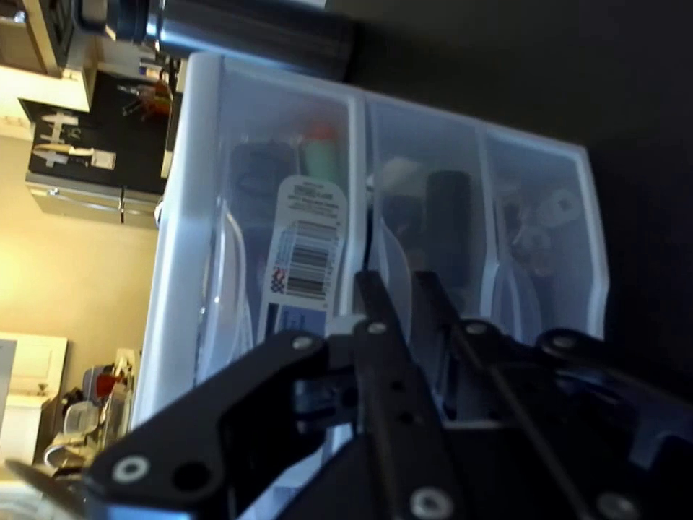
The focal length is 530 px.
Give the depth of the white label near 308,249 relative to the camera. (in mm) 168 mm
How far off is the curved handle near 393,249 from whoever took this picture in mm? 177 mm
Let me know the depth of the point at 674,292. (in mm) 186 mm
